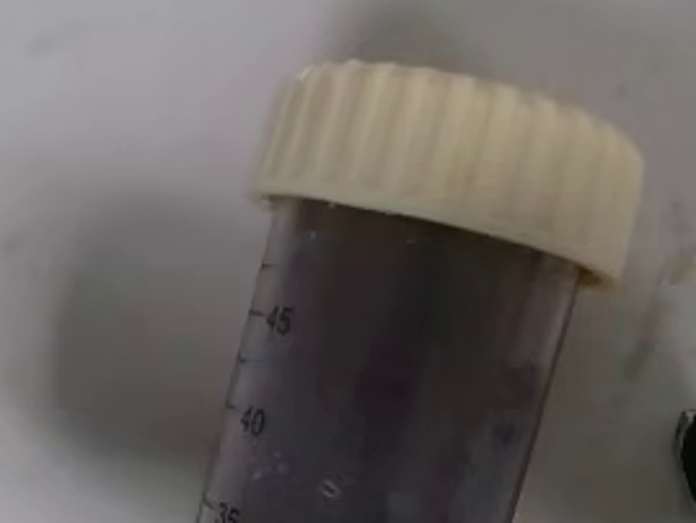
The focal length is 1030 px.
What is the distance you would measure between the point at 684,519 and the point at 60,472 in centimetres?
6.7

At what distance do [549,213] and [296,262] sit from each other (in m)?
0.022

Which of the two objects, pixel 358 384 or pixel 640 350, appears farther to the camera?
pixel 640 350

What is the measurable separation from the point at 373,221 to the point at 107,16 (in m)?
0.052

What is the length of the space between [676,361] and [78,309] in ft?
0.213

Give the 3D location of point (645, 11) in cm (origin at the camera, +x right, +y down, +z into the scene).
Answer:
(3.0, -2.5, 11.1)

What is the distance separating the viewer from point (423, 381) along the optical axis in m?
0.086

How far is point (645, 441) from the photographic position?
4.16 inches

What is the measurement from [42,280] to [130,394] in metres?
0.017

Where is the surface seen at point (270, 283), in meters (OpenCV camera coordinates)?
(-0.007, 0.002, 0.094)

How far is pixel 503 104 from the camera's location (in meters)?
0.087

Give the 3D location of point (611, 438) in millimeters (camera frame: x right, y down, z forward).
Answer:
(27, 18, 106)

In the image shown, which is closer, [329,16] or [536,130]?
[536,130]

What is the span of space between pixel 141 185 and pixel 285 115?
0.029 m

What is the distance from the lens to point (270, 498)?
8.8 cm

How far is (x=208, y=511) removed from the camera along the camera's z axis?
93 mm

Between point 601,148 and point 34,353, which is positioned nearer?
point 601,148

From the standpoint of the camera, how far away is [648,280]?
0.354 feet

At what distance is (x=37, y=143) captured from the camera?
0.120m

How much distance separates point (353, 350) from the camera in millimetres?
86

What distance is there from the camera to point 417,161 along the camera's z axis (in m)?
0.087
